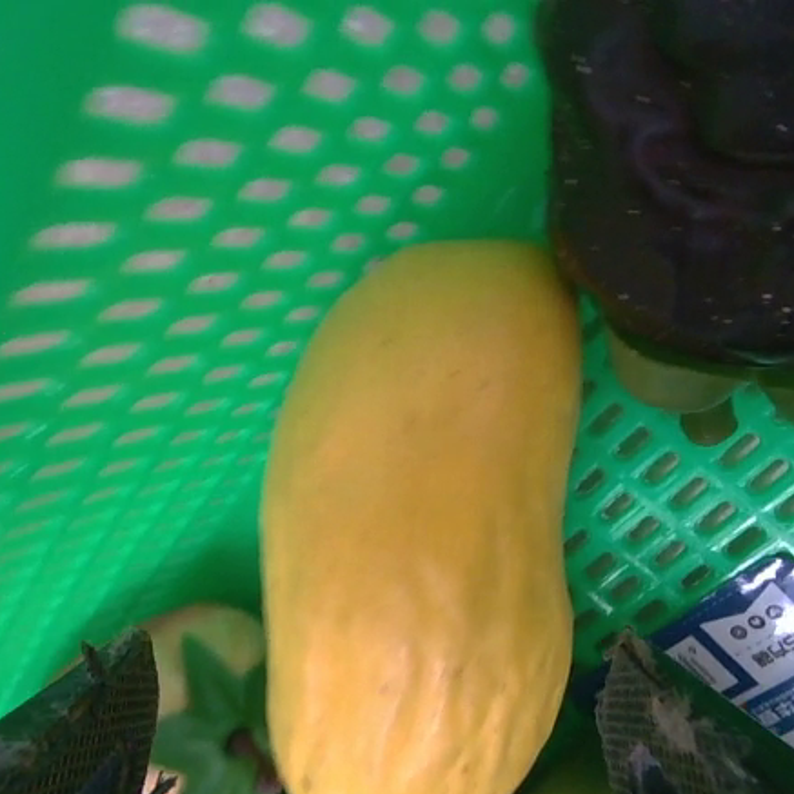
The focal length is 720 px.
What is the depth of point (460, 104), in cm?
9.8
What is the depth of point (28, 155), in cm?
6.2
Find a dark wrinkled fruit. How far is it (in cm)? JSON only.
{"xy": [756, 177], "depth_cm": 6.7}
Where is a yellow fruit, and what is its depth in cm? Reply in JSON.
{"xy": [416, 613], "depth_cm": 10.2}
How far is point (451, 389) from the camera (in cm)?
9.4
